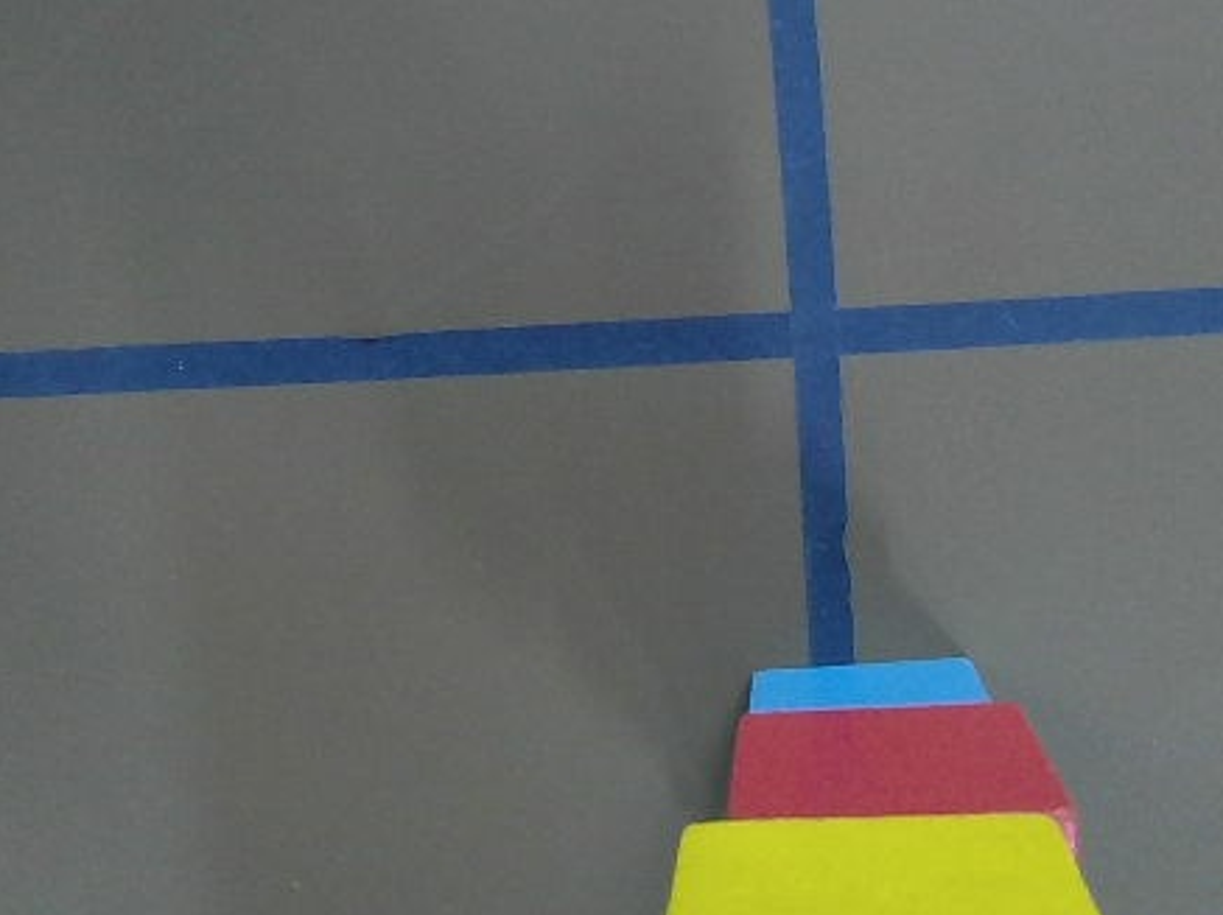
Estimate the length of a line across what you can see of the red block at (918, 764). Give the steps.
True size ≈ 5.6 cm
Edge pixels: (736, 749), (1057, 776)
Size in pixels = sqrt((1057 - 736)^2 + (776 - 749)^2) = 322 px
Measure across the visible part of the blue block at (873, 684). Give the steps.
True size ≈ 4.8 cm
Edge pixels: (750, 690), (979, 680)
Size in pixels = sqrt((979 - 750)^2 + (690 - 680)^2) = 229 px
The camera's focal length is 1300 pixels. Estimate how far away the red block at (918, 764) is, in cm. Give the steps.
Depth = focal length * true size / size in pixels = 1300 * 5.6 / 322 = 22.6 cm
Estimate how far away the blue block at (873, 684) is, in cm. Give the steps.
Depth = focal length * true size / size in pixels = 1300 * 4.8 / 229 = 27.2 cm
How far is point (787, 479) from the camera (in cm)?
28.1
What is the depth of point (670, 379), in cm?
27.9
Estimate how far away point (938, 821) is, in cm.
17.4
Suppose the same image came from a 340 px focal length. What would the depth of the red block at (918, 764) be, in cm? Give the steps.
Depth = focal length * true size / size in pixels = 340 * 5.6 / 322 = 5.9 cm
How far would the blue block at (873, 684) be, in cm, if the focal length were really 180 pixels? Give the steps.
Depth = focal length * true size / size in pixels = 180 * 4.8 / 229 = 3.8 cm
